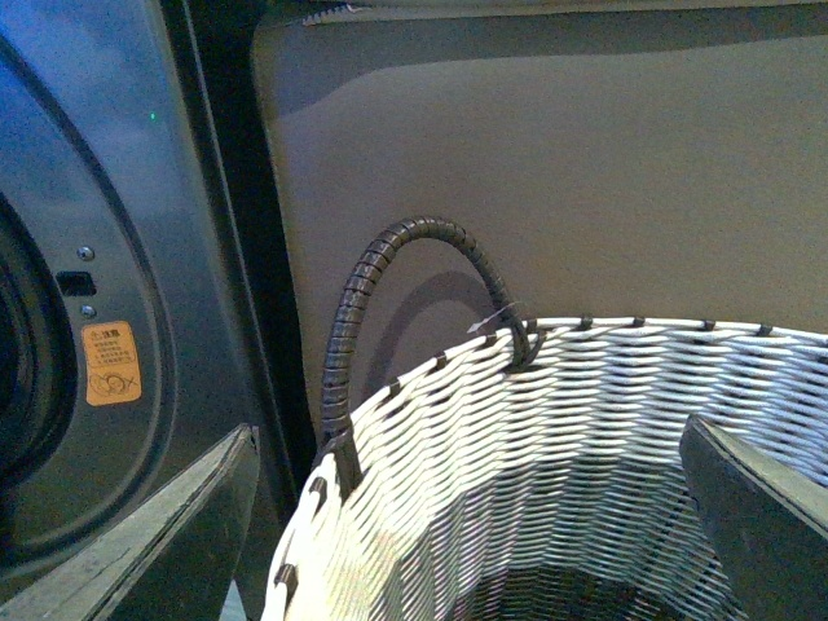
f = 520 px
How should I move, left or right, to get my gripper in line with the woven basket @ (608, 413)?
Right for the woven basket @ (608, 413).

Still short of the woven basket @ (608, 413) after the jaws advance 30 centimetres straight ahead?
no

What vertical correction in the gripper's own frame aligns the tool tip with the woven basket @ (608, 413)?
You'd move 15.9 centimetres down.

